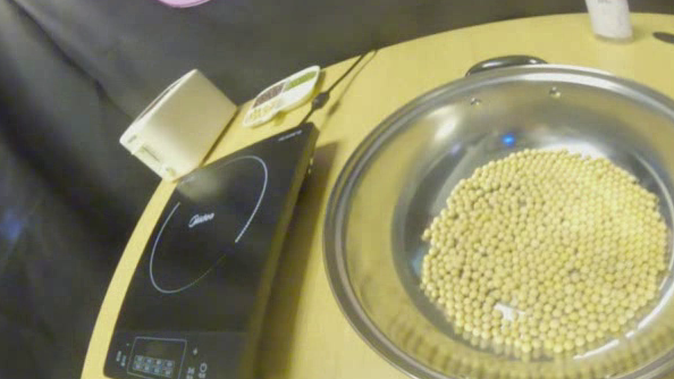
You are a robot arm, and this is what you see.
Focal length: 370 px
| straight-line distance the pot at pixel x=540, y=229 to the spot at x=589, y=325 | 3.6 inches |
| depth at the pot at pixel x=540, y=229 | 9.4 inches |
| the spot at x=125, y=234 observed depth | 35.1 inches |
